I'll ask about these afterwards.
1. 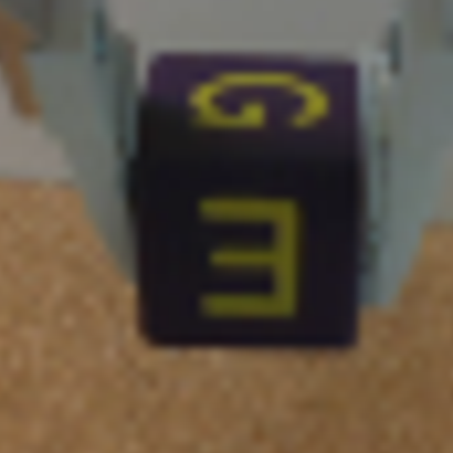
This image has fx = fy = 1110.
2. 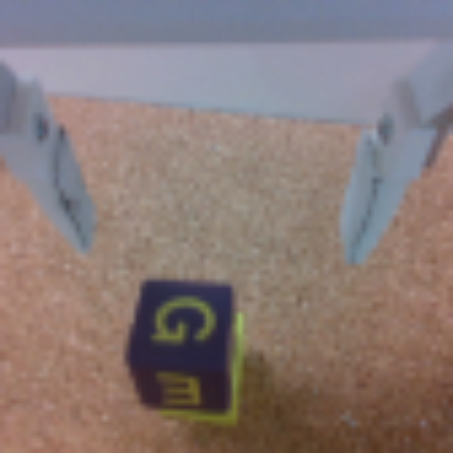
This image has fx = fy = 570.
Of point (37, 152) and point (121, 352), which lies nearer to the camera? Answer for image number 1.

Point (121, 352)

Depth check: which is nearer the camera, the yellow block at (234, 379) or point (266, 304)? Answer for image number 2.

The yellow block at (234, 379)

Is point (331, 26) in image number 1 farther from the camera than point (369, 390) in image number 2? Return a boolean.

True

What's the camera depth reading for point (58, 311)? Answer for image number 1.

443 millimetres

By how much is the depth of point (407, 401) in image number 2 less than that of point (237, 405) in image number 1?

153 millimetres

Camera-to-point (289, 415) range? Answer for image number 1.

392 millimetres

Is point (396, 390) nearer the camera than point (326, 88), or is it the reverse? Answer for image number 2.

Point (396, 390)

